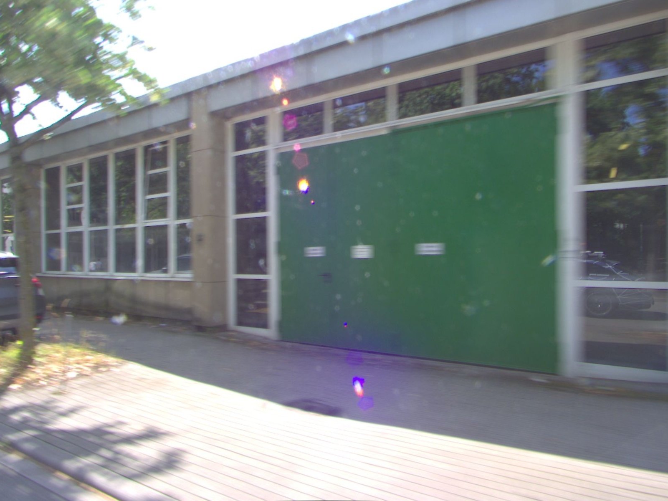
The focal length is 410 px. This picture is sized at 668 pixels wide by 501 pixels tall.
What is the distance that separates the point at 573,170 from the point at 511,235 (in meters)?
1.04

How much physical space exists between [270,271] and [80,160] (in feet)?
22.3

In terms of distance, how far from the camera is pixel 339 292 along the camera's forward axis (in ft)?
22.7

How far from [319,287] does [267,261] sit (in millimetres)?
2129

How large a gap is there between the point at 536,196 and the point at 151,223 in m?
8.07

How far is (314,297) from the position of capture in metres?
7.20

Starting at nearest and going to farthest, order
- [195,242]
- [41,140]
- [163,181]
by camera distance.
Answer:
[41,140] < [195,242] < [163,181]

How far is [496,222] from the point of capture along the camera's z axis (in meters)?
5.71

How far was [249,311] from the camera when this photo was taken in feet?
28.6

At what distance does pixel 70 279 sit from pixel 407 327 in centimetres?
965

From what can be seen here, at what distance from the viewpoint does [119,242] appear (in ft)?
34.8

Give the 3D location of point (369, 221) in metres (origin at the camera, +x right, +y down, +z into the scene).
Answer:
(0.57, -0.46, 6.66)

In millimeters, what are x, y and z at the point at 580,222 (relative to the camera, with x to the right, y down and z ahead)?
(3078, -338, 5209)

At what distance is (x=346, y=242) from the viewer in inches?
271

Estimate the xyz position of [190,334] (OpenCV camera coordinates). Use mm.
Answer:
(-2782, 1559, 7829)

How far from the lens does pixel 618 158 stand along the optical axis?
52.3ft

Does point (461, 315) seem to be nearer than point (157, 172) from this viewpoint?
Yes

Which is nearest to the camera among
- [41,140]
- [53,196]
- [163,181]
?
[41,140]

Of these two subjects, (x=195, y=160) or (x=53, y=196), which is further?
(x=53, y=196)

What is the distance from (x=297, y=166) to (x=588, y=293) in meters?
4.91

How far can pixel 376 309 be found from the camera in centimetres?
659

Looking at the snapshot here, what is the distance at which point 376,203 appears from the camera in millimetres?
6618

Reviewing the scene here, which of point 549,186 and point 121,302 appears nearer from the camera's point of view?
point 549,186
